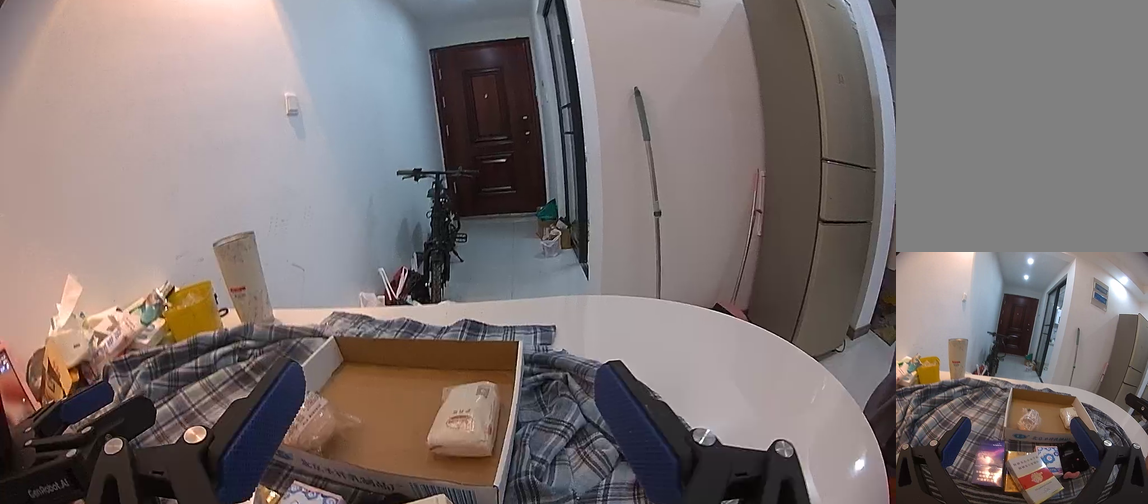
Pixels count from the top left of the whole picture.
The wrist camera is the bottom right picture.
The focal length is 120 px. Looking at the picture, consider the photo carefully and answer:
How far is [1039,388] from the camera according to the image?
525mm

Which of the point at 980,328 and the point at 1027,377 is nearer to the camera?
the point at 980,328

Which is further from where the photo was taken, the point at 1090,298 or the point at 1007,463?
the point at 1090,298

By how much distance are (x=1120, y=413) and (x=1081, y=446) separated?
59.3 centimetres

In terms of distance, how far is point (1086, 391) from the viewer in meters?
0.606

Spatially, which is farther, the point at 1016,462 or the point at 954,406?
the point at 954,406

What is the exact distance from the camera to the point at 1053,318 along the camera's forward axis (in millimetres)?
2283

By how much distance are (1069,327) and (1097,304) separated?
2.147 feet

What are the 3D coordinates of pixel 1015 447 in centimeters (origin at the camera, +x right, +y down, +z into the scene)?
(-1.3, 15.1, 22.8)

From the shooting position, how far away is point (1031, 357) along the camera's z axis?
11.264 feet

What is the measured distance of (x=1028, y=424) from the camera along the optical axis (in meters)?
0.241

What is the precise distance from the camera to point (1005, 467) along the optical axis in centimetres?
16.4

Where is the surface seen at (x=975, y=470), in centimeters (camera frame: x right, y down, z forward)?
(-7.5, 15.1, 14.0)

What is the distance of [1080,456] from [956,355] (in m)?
0.487

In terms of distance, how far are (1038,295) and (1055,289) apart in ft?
4.927

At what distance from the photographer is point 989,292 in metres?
1.826

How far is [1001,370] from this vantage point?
107.00 inches
